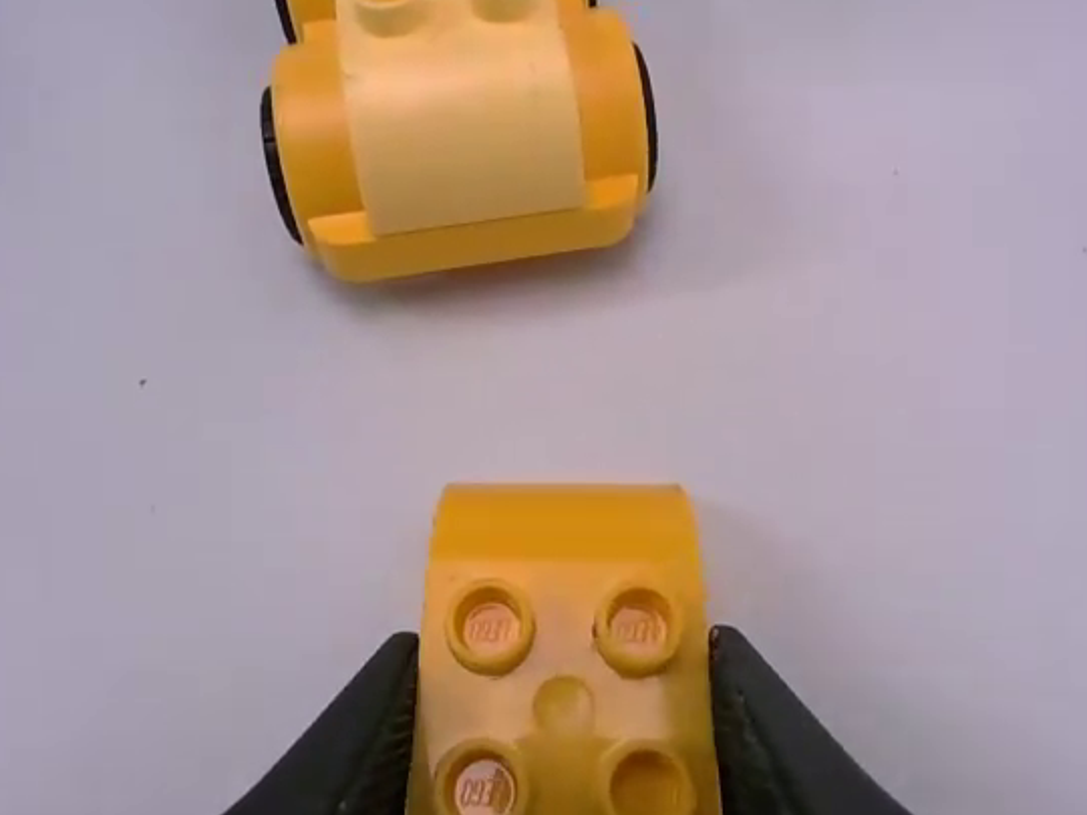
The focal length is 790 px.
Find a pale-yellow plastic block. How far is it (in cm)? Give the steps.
Pixel: (564, 743)
Endpoints: (421, 673), (707, 673)
Size in the image = 707 - 421 = 286 px
Physical size ≈ 3.0 cm
Distance = focal length · physical size / size in the image = 790 · 3.0 / 286 = 8.3 cm
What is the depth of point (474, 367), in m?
0.13
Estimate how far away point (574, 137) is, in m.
0.11
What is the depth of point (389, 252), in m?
0.12
